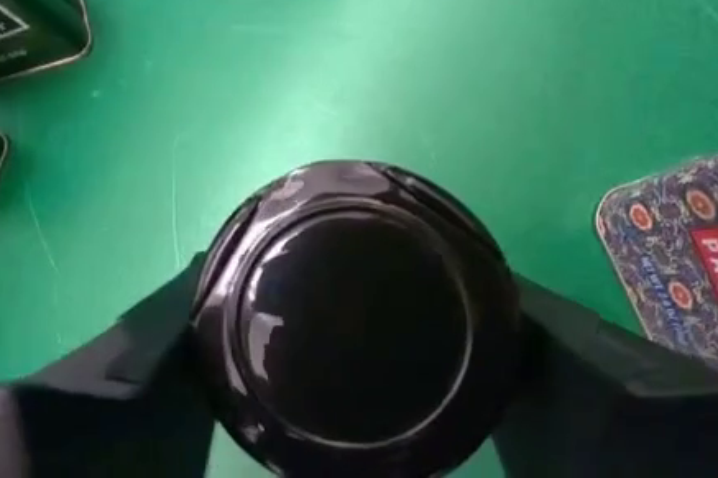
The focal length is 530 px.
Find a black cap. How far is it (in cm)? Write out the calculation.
Position in the image: (355, 319)
Edge pixels: (194, 316), (516, 320)
Apparent size = sqrt((516 - 194)**2 + (320 - 316)**2) = 322 px
Physical size ~ 4.4 cm
Depth = focal length * physical size / apparent size = 530 * 4.4 / 322 = 7.2 cm
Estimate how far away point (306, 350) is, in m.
0.070
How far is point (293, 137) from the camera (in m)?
0.183
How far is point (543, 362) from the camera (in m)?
0.071
